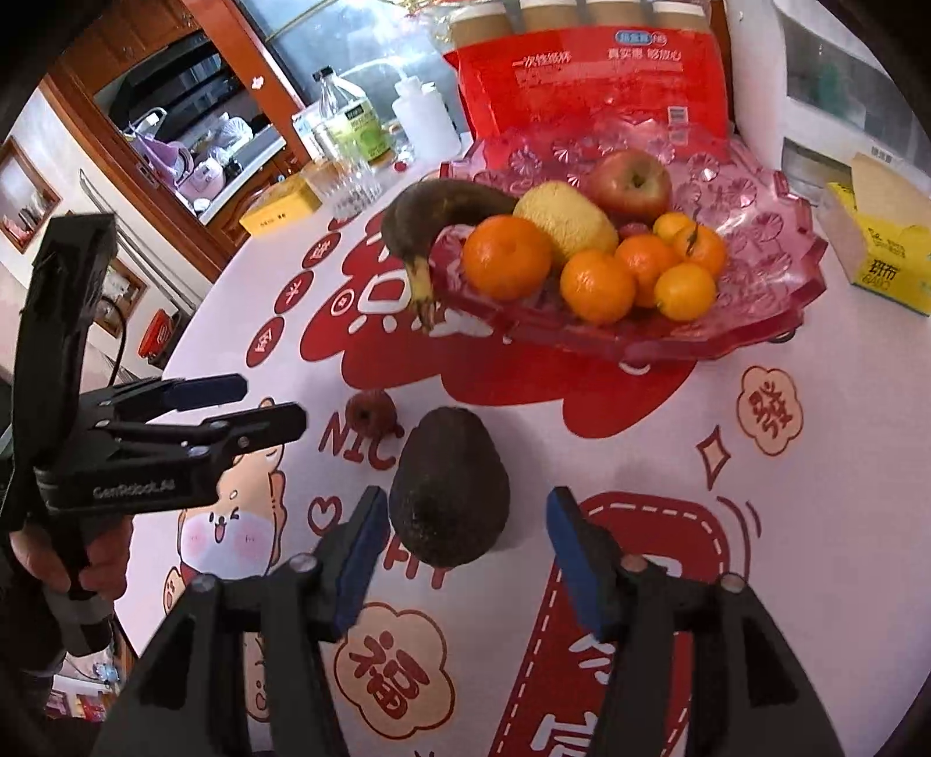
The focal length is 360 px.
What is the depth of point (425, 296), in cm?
16.5
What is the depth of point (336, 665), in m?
0.165
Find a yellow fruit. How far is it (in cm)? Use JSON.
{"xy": [567, 219], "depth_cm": 16.9}
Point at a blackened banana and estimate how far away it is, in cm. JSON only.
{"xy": [433, 210], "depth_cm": 17.6}
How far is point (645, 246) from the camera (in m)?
0.166
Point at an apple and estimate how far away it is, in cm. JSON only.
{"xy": [631, 184], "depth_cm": 19.2}
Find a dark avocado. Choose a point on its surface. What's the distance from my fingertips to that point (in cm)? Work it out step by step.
Where the fingertips would meet: pixel (470, 499), depth ~ 12.9 cm
Dark avocado: pixel (449, 487), depth ~ 14.2 cm
Ahead = object depth - fingertip depth = 14.2 - 12.9 = 1.3 cm
Right of the fingertips ~ -0.8 cm
Down from the fingertips ~ -0.2 cm
Distance = sqrt(ahead**2 + right**2 + down**2) = sqrt(1.3**2 + (-0.8)**2 + (-0.2)**2) = 1.5 cm
